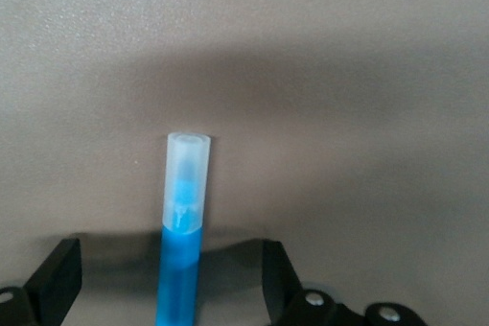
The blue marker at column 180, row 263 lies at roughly 14 centimeters from the camera.
